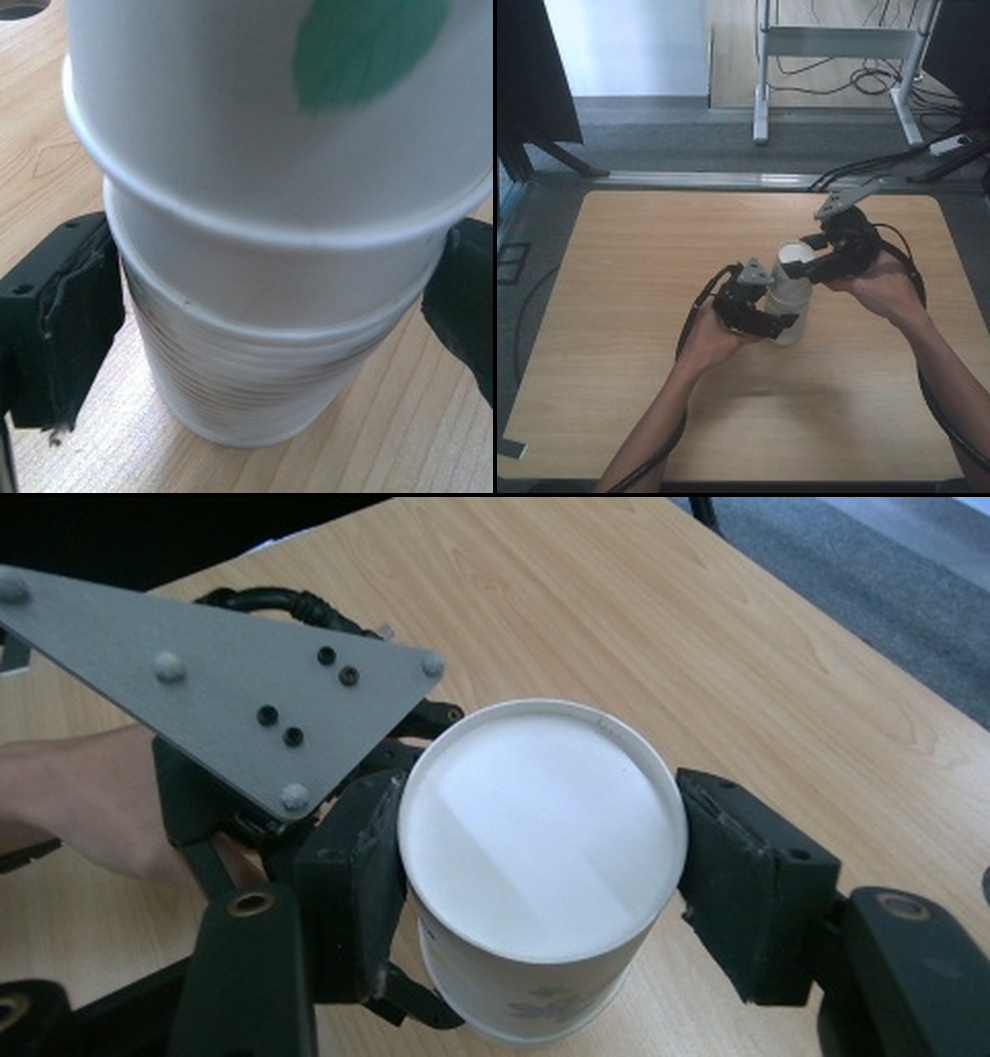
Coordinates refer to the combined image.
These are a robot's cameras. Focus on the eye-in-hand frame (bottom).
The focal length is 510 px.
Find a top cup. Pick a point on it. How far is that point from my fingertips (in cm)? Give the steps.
Where the fingertips would meet: pixel (534, 806), depth ~ 11.2 cm
Top cup: pixel (542, 845), depth ~ 8.8 cm
Ahead = object depth - fingertip depth = 8.8 - 11.2 = -2.4 cm
Right of the fingertips ~ 0.0 cm
Down from the fingertips ~ 0.5 cm
Total distance = sqrt(ahead**2 + right**2 + down**2) = sqrt((-2.4)**2 + 0.0**2 + 0.5**2) = 2.5 cm
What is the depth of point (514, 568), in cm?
43.3
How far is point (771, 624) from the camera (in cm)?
39.0
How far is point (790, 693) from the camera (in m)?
0.356
